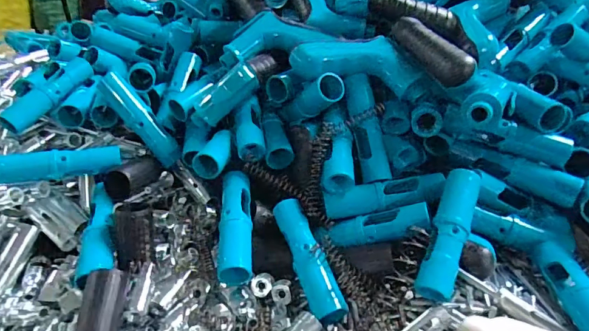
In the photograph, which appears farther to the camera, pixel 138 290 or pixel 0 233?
pixel 0 233

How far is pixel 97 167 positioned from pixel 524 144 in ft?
1.504

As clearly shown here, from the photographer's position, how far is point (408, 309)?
1.227ft

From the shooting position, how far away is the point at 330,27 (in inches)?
21.75

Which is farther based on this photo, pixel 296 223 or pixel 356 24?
pixel 356 24

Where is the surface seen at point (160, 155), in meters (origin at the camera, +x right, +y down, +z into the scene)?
(-0.157, -0.012, 0.506)

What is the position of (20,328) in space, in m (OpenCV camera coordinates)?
(-0.260, 0.155, 0.413)

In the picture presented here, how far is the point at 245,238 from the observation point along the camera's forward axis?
1.356 feet

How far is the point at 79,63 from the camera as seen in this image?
584 mm

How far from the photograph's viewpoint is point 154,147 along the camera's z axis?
0.504 meters

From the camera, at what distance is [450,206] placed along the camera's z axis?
394 mm

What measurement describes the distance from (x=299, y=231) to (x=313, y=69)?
176 millimetres

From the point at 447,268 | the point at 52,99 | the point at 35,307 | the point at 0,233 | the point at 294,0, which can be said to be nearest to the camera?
the point at 447,268

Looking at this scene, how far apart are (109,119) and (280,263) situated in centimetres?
27.7

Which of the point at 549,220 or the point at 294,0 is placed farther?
the point at 294,0

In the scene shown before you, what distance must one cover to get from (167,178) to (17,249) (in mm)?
168

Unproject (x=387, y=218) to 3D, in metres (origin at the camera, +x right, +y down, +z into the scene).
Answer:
(0.092, 0.052, 0.432)

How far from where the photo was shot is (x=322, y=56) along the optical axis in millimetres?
470

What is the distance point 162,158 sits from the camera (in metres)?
0.507

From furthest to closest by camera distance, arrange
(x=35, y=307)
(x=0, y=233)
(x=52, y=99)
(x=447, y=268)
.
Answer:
(x=52, y=99), (x=0, y=233), (x=35, y=307), (x=447, y=268)

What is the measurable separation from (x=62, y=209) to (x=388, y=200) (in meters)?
0.354

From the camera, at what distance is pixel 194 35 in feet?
2.042

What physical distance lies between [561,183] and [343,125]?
0.220 m
